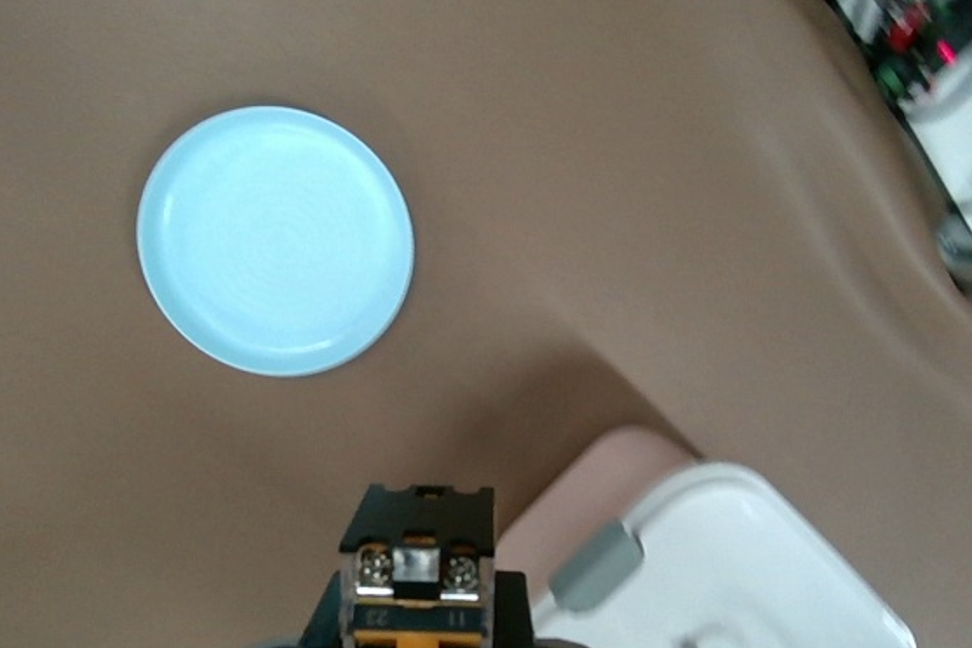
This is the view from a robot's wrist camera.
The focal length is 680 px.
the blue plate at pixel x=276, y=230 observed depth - 48.1 cm
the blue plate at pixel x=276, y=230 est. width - 18.7 cm
